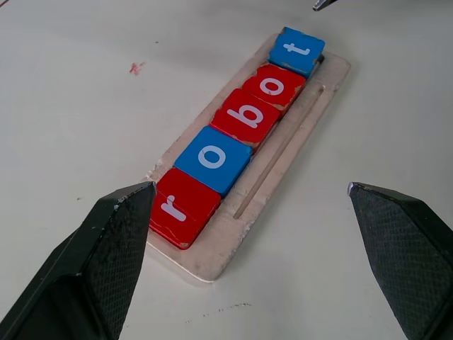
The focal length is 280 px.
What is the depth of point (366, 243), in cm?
9.0
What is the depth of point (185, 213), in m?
0.137
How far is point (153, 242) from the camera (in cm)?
13.7
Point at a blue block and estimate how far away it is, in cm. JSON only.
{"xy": [214, 159], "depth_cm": 15.1}
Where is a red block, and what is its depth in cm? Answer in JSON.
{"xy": [185, 205], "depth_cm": 13.8}
